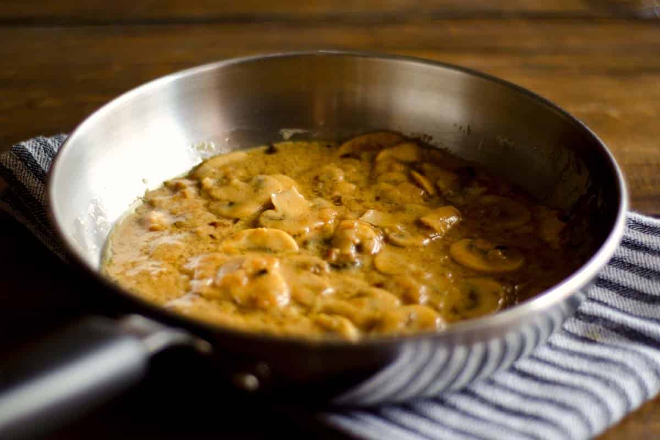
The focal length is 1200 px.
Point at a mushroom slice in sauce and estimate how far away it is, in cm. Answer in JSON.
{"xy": [241, 195], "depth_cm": 62.4}
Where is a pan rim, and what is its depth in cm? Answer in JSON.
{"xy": [452, 330], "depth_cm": 45.1}
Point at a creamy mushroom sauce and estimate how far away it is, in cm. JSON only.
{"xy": [337, 241], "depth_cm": 57.7}
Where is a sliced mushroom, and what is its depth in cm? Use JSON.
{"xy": [252, 282], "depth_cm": 54.1}
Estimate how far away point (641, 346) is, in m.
0.54
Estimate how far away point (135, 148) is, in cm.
64.1
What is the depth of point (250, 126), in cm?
69.0
